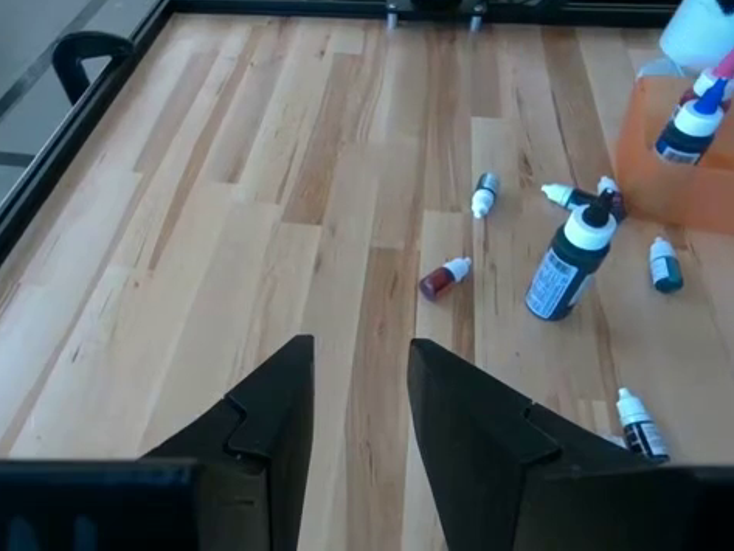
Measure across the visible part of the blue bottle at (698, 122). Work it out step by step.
True size ≈ 3.1 cm
Edges: (680, 109), (715, 135)
Size in pixels = √((715 - 680)² + (135 - 109)²) = 44 px
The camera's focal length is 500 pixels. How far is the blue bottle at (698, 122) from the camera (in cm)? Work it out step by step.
Depth = focal length × true size / size in pixels = 500 × 3.1 / 44 = 35.2 cm
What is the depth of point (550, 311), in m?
0.366
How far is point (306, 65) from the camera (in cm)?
60.2
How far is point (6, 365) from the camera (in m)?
0.376
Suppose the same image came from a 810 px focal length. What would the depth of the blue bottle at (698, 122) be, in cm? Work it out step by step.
Depth = focal length × true size / size in pixels = 810 × 3.1 / 44 = 57.1 cm
